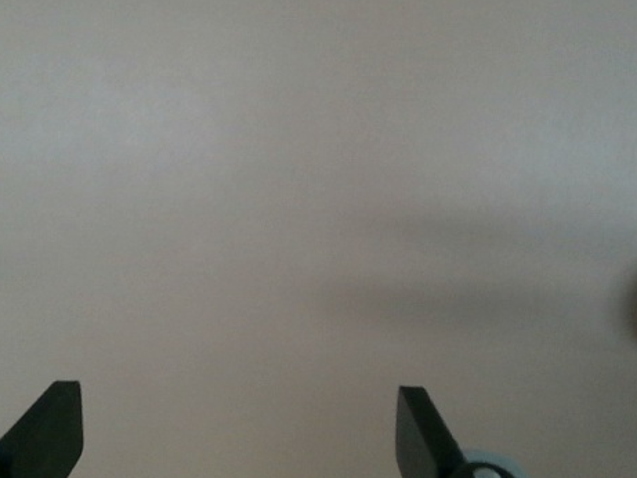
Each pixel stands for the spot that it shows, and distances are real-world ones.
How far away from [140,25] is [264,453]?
1.596 feet

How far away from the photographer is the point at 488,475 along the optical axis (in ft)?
0.358

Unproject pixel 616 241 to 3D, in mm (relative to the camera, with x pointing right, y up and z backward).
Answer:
(320, -1, -604)

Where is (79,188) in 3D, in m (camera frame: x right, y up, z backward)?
(-0.259, 0.055, -0.558)

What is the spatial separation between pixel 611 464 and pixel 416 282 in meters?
0.299

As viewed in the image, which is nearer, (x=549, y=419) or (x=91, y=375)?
(x=91, y=375)

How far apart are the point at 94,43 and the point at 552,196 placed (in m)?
0.516

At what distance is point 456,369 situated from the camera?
0.607 m

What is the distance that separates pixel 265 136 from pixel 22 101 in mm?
265

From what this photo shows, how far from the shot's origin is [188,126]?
0.558 meters

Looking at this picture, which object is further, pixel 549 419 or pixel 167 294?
pixel 549 419

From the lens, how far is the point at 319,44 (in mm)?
558

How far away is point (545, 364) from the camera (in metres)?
0.613

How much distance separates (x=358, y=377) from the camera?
601 millimetres

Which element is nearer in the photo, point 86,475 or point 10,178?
point 10,178

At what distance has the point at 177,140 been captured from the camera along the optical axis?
559 millimetres

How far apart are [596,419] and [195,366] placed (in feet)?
1.463

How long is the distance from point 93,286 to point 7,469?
1.621 ft

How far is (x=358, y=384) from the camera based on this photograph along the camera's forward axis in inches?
23.70

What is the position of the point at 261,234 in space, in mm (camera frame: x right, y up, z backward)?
(-62, 6, -577)

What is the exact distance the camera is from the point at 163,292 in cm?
57.7
